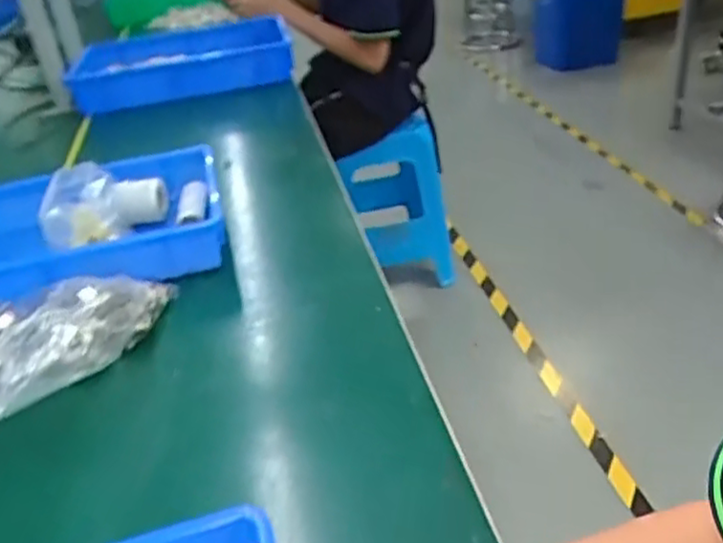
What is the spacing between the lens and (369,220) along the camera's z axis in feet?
6.943

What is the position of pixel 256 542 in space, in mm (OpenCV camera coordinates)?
(-65, 168, 438)

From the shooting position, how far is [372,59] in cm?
161.3

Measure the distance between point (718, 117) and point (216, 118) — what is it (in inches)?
78.16

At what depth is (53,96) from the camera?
4.544 ft

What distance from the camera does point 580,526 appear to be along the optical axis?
1826mm

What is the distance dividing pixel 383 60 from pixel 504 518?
3.850 ft

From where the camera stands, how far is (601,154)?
2.598 metres

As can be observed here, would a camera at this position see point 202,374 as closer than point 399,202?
Yes

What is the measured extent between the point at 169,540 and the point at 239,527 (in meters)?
0.043

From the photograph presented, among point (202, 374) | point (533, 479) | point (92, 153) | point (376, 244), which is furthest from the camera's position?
point (376, 244)

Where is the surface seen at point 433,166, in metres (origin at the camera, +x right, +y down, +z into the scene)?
(0.207, -0.300, 2.021)

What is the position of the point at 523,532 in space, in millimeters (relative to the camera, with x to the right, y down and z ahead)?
(412, 665, 1796)

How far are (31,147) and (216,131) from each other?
381 mm

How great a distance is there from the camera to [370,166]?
76.70 inches

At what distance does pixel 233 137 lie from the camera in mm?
1497

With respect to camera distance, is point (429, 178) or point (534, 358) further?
point (429, 178)

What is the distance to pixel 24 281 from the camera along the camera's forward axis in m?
0.708

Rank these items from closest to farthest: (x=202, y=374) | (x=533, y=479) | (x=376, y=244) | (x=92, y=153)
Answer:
1. (x=202, y=374)
2. (x=92, y=153)
3. (x=533, y=479)
4. (x=376, y=244)

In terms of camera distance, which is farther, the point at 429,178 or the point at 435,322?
the point at 429,178

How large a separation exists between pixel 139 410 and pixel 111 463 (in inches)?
2.11

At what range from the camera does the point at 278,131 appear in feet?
4.870

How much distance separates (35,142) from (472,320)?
3.647 ft
